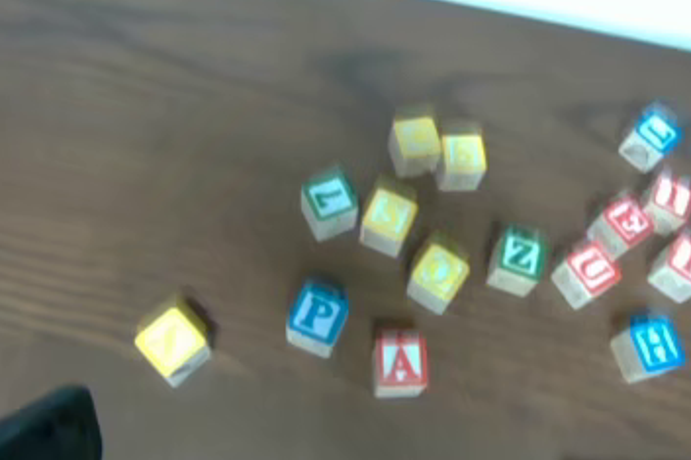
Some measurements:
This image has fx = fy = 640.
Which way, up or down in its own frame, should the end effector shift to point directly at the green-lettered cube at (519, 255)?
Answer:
down
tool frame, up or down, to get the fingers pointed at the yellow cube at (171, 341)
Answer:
down
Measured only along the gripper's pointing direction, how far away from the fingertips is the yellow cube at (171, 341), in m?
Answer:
approx. 0.222 metres
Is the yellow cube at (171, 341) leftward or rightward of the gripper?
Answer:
left
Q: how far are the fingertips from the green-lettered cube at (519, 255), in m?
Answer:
approx. 0.340 metres
